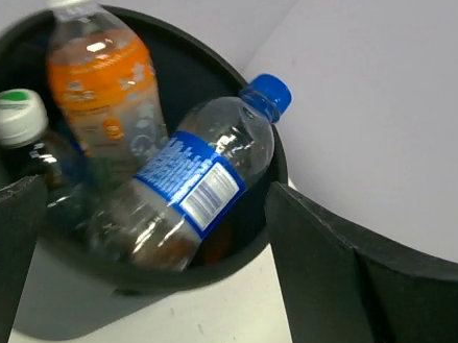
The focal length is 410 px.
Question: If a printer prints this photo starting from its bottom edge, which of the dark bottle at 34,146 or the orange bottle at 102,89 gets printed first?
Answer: The dark bottle

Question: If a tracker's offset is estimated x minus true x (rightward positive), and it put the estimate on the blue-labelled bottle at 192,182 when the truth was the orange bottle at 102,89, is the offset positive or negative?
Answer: Positive

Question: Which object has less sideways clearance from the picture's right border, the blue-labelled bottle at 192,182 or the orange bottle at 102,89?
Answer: The blue-labelled bottle

